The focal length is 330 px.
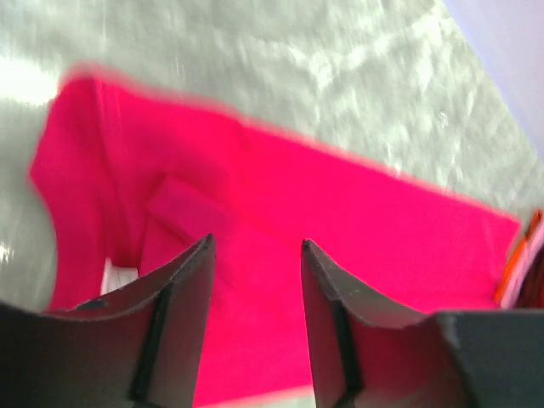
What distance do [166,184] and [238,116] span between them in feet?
0.249

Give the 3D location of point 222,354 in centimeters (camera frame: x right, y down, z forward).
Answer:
(-4.2, 13.0, 28.9)

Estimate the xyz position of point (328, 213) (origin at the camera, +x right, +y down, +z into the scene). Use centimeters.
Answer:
(5.6, 0.7, 32.1)

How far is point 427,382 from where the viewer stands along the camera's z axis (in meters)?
0.037

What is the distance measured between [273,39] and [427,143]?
229 millimetres

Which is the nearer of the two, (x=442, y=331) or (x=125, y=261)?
(x=442, y=331)

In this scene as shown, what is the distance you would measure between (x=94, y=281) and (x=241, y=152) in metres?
0.137

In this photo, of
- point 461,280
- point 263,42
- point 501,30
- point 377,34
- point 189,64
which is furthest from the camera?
point 461,280

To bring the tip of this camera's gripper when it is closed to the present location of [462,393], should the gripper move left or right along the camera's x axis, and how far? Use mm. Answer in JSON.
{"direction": "right", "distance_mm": 24}

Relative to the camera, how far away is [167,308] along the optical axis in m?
0.084

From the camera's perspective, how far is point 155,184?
0.741 feet

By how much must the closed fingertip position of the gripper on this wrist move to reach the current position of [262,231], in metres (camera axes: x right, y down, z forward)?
(-0.001, 0.004, 0.135)

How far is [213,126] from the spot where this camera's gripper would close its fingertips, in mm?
117

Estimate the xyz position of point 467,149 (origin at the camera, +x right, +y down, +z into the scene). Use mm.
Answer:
(258, -75, 434)

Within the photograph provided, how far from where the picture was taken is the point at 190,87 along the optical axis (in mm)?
232

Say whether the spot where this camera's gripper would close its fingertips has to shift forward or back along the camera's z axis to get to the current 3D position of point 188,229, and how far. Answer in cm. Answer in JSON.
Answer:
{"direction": "forward", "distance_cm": 9.6}

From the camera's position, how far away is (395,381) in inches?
1.84

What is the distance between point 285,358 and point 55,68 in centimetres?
30.4

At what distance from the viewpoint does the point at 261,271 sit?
292mm

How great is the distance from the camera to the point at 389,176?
0.361 metres

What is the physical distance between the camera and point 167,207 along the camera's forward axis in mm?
232

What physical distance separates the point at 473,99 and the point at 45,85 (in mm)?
455

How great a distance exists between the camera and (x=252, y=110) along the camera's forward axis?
260 millimetres

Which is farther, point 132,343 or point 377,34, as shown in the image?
point 377,34

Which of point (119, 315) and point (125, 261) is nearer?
point (119, 315)

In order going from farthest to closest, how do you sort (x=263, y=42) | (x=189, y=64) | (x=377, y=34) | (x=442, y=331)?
(x=377, y=34)
(x=263, y=42)
(x=189, y=64)
(x=442, y=331)

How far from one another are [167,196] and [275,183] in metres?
0.093
